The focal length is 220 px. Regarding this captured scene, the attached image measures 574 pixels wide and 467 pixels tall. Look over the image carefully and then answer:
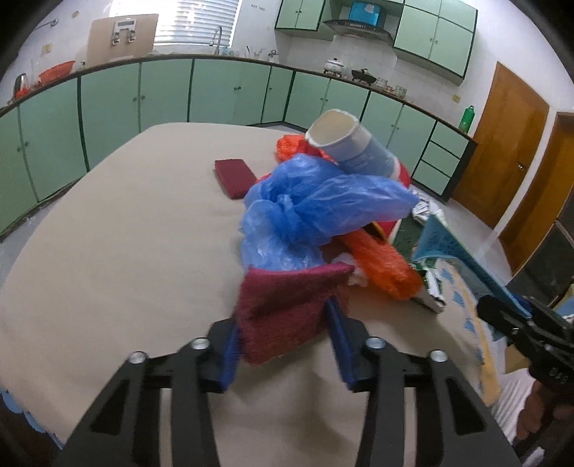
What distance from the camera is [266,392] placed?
10.8 centimetres

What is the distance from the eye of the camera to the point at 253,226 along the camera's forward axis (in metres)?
0.139

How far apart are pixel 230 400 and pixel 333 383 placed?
6.5 centimetres

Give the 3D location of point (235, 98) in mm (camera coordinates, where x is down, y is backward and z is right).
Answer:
(-1334, -1657, -479)

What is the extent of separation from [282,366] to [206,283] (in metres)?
0.082

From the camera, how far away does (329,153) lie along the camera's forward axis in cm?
15.0

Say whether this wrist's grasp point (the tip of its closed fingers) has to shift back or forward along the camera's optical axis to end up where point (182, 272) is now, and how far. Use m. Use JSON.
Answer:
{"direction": "forward", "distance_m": 0.026}

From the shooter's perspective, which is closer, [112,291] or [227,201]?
[112,291]

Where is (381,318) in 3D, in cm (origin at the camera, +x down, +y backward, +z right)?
(6.1, -16.0, 7.6)

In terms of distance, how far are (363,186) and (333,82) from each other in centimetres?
246.2

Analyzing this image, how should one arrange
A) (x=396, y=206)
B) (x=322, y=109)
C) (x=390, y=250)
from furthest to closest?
1. (x=322, y=109)
2. (x=390, y=250)
3. (x=396, y=206)

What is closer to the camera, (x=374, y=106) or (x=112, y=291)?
(x=112, y=291)

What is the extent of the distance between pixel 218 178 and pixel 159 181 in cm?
8.0

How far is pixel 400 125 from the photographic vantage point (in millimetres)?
1726

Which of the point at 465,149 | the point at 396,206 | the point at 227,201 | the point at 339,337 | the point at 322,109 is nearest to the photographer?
the point at 339,337

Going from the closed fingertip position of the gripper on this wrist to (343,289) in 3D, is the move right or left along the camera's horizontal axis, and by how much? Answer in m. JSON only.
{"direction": "right", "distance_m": 0.034}

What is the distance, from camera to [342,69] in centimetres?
203.6

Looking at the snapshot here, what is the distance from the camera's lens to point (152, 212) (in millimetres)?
197

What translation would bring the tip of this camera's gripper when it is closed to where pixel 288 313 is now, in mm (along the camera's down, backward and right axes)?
(0, 25, 1)

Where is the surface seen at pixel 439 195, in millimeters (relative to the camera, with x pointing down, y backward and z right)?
(-496, -1824, 1563)

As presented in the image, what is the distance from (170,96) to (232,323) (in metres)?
1.772

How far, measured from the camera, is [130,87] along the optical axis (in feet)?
2.857

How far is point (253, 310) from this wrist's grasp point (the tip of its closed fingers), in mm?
40

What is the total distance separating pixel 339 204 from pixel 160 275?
0.142 metres

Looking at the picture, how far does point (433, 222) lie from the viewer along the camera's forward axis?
0.415ft

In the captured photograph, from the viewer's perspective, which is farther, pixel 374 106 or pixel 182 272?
pixel 374 106

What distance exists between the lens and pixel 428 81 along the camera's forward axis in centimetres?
160.2
